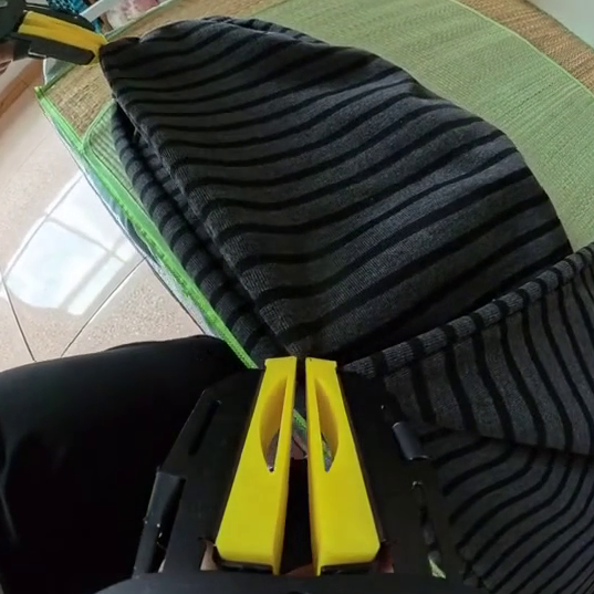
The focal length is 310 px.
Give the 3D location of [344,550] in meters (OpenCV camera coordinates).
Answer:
(0.010, 0.051, 0.049)

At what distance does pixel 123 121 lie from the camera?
29.2 cm

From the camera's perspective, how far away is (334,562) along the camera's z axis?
48mm

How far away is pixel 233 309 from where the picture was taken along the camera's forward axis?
0.720 feet

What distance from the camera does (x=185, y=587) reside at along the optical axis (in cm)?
3.6

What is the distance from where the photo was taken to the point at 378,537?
51mm

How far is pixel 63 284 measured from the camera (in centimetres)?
93.9

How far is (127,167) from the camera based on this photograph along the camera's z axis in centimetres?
27.9

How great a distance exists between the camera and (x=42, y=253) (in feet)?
3.281

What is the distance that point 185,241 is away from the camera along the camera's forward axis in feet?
0.798
